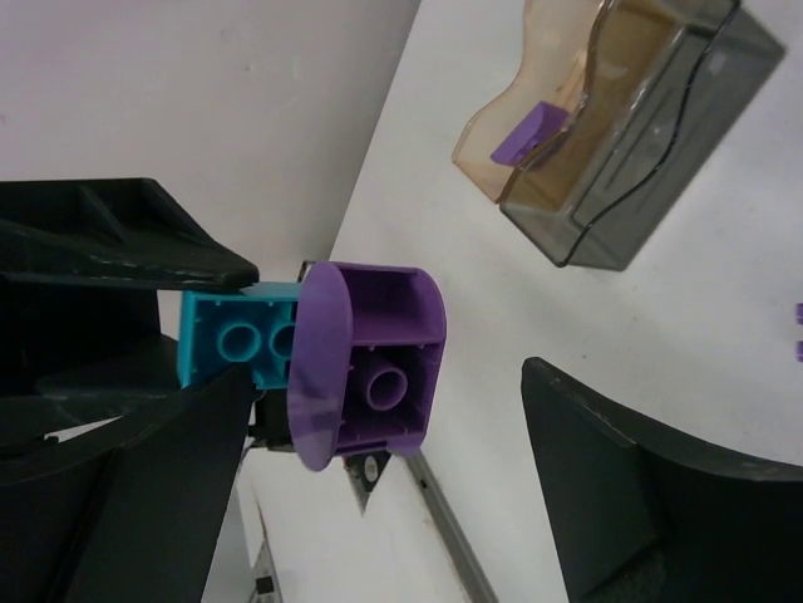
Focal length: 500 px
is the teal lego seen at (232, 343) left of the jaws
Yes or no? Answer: yes
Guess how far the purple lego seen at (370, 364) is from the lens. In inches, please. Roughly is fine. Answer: 6 inches
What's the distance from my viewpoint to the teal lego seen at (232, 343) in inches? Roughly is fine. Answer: 6 inches
